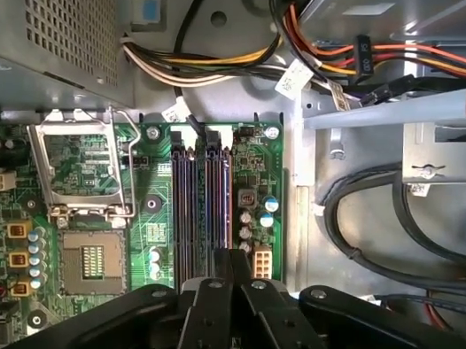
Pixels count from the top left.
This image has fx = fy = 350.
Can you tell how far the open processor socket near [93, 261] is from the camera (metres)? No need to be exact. Estimated at 0.22 metres.
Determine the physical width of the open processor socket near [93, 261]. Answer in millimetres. My estimate is 40 millimetres.
